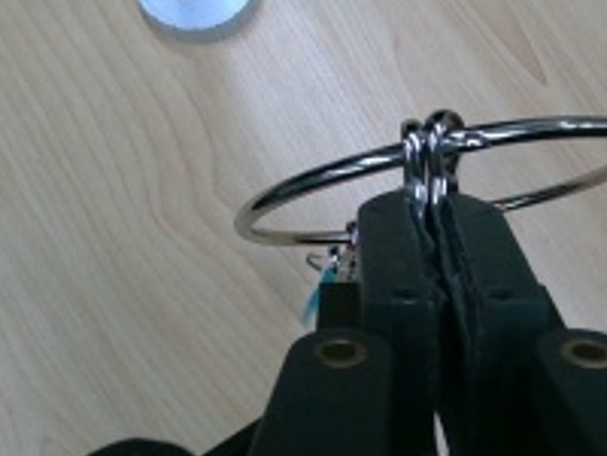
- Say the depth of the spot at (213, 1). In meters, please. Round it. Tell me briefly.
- The camera sees the spot at (213, 1) at a depth of 0.30 meters.
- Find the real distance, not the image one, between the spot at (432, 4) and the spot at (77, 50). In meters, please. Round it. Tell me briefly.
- The straight-line distance between the spot at (432, 4) and the spot at (77, 50) is 0.17 meters.
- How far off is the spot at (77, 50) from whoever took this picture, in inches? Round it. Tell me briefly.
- The camera is separated from the spot at (77, 50) by 12 inches.
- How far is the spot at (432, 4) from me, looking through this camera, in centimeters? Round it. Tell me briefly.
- The range from the camera to the spot at (432, 4) is 31 centimeters.
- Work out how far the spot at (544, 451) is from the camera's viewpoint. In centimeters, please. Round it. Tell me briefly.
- Along the camera's viewing axis, the spot at (544, 451) is 7 centimeters out.
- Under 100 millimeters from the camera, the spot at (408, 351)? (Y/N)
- Y
